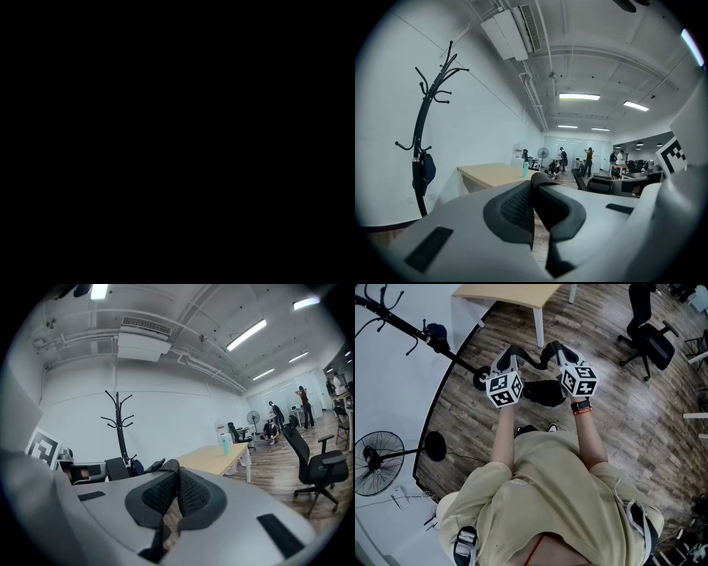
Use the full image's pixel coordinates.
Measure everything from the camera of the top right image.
Operator: Kindly provide the distance between the surface at (467, 143) and the surface at (575, 157). I need it in metres. Digits only.
Robot: 5.5
Operator: What's the depth to the surface at (575, 157) (metres)? Digits only.
Robot: 5.0
Operator: Could you work out the distance between the surface at (470, 75) and the surface at (484, 97) (metres)? Digits only.
Robot: 0.5
Operator: depth from camera for the surface at (467, 143)
I need it in metres. Digits only.
Robot: 1.2
Operator: If I'm looking through this camera, how far away is the surface at (484, 97) (metres)? Digits only.
Robot: 1.5
Operator: How far is the surface at (608, 141) located from the surface at (475, 173) (metres)? Digits only.
Robot: 7.0
Operator: What's the z-distance of the surface at (558, 72) from the camera (metres)? Digits only.
Robot: 2.5
Operator: How far is the surface at (470, 75) from where the picture was taken (metres)? Digits only.
Robot: 1.1
